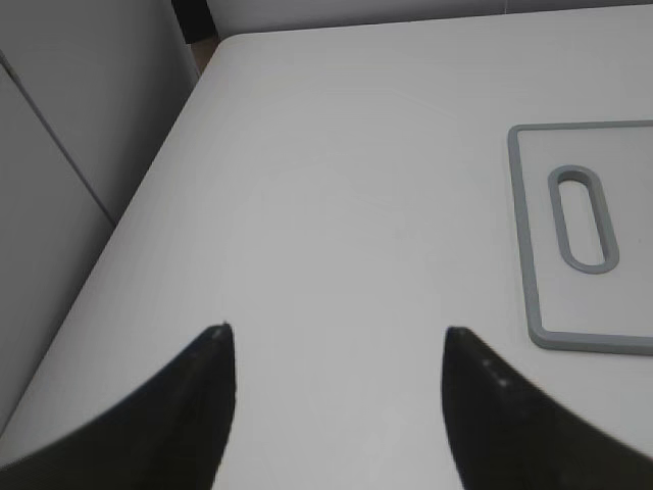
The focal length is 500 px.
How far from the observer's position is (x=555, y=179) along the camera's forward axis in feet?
1.419

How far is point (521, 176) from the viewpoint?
44.4 cm

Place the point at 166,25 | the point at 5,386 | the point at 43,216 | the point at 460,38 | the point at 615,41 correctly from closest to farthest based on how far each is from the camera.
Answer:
the point at 5,386
the point at 43,216
the point at 615,41
the point at 460,38
the point at 166,25

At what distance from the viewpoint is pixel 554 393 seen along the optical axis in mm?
325

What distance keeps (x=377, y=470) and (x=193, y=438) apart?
25.3 cm

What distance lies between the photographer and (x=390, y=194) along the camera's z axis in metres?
0.460

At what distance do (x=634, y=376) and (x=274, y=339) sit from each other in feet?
0.802

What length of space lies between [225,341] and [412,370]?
26.2cm

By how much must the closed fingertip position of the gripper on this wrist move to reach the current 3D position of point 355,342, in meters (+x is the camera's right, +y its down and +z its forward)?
(0.017, 0.051, 0.250)

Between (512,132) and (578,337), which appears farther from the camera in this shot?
(512,132)

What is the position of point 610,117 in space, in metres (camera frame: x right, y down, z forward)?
(0.264, -0.105, 0.475)

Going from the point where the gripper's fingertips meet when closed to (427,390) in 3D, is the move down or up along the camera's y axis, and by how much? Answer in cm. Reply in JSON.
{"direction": "down", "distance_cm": 7.6}

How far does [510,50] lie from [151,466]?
0.596 metres

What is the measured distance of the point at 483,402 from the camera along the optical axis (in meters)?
0.093

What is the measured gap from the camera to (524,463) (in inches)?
2.89

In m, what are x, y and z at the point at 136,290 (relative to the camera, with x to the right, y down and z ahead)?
(-0.168, 0.053, 0.437)

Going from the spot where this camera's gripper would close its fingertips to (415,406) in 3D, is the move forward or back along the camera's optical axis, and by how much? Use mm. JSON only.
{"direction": "forward", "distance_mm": 213}

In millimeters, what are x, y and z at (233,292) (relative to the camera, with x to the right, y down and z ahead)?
(-81, 52, 418)

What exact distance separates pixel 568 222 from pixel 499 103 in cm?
16.4

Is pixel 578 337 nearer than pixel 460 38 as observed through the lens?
Yes

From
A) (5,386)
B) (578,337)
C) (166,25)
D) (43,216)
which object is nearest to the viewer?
(578,337)

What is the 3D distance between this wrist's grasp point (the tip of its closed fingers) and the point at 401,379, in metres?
0.242

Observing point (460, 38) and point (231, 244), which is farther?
point (460, 38)

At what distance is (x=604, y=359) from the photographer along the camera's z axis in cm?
33.3

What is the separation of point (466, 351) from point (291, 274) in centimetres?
32.5

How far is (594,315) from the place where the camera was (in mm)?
350

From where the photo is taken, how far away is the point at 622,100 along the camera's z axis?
487mm
